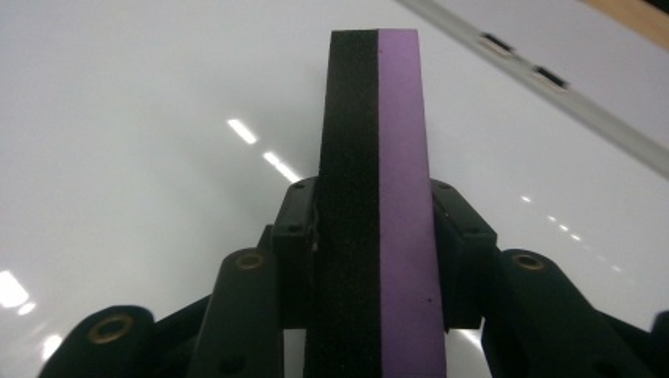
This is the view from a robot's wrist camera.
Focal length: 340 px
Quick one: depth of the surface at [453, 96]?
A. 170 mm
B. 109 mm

A

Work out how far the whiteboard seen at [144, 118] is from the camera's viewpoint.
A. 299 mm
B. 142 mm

B

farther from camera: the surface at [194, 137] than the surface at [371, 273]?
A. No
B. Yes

B

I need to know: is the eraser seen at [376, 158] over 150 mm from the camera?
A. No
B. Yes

A

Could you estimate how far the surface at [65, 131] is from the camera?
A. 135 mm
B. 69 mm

A

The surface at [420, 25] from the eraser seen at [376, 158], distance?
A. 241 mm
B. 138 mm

B

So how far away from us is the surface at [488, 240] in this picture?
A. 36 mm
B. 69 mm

B

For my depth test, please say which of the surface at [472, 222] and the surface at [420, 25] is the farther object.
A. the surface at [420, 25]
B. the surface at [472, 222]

A

